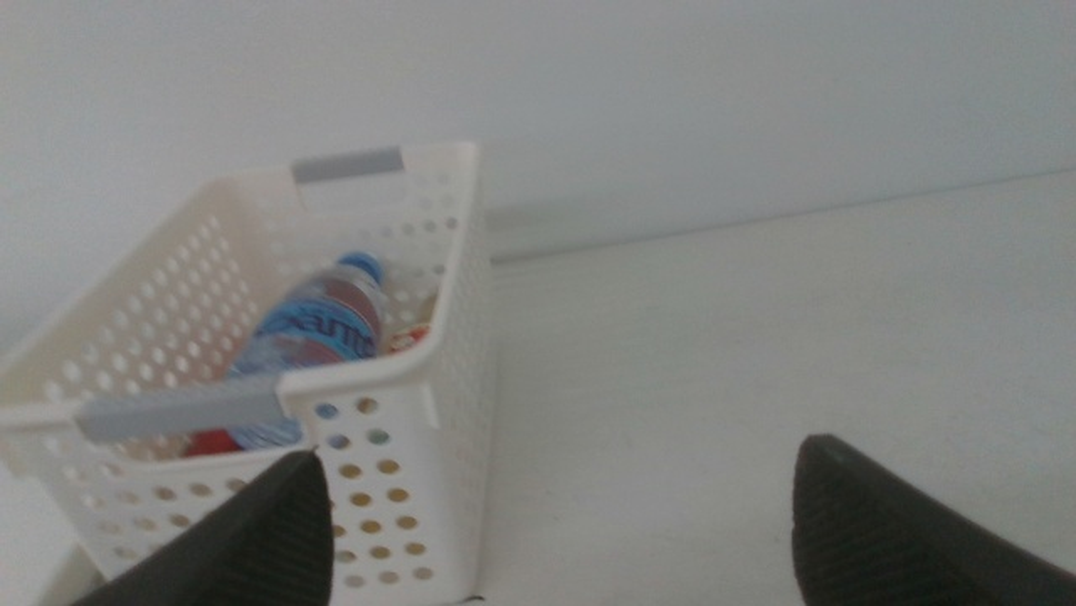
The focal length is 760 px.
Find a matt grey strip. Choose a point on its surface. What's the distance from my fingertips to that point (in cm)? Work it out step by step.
Where the fingertips would meet: pixel (570, 489), depth ≈ 11.9 cm
Matt grey strip: pixel (350, 165), depth ≈ 48.6 cm
Forward = object depth - fingertip depth = 48.6 - 11.9 = 36.7 cm
Right of the fingertips ≈ -12.9 cm
Down from the fingertips ≈ -11.9 cm
Total distance = sqrt(forward^2 + right^2 + down^2) = sqrt(36.7^2 + (-12.9)^2 + (-11.9)^2) = 40.7 cm
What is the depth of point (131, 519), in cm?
29.7
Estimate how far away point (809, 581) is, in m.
0.113
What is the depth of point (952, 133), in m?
0.630
